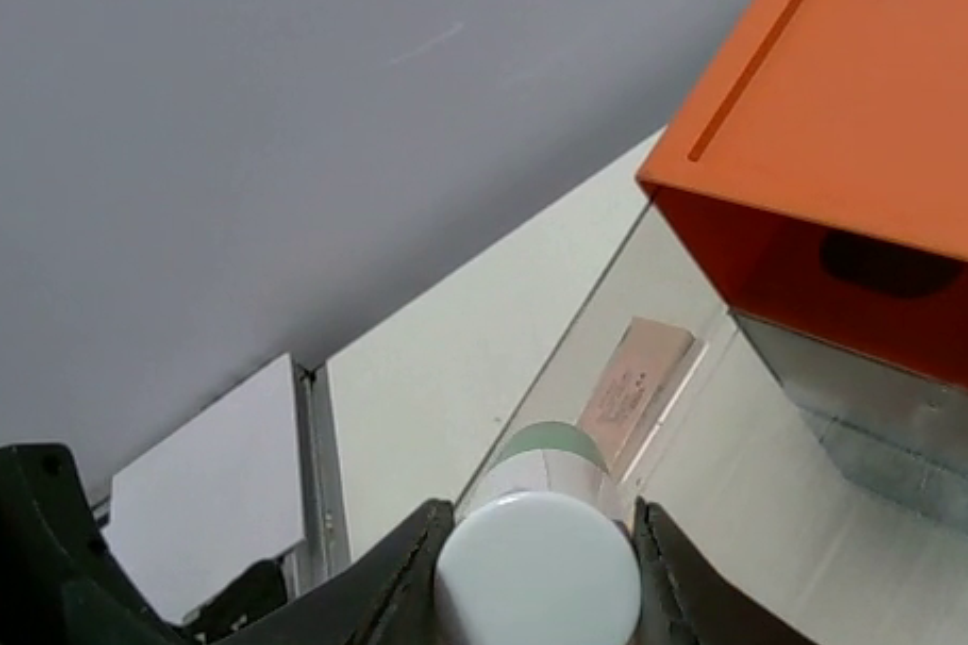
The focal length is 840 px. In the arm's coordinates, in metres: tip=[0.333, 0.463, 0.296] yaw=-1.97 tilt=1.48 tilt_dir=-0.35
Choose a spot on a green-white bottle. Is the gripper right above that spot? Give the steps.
Green-white bottle: pixel (535, 592)
Where the gripper would land: (546, 522)
Error right in the picture ≈ 0.009 m
Error up in the picture ≈ -0.022 m
Picture right, in the arm's axes = (cos(yaw), sin(yaw)) = (cos(-1.97), sin(-1.97)) = (-0.389, -0.921)
Picture up, in the arm's axes = (-sin(yaw), cos(yaw)) = (0.921, -0.389)
Move = error right × picture right + error up × picture up = 0.009 × (-0.389, -0.921) + (-0.022) × (0.921, -0.389) = (-0.024, 0.000) m
Target = tip + move = (0.333, 0.463) + (-0.024, 0.000) = (0.309, 0.463) m
Length of the move = √((-0.024)² + 0.000²) = 0.024 m
Lined up (within 0.02 m)? 0.024 ≥ 0.02, so no
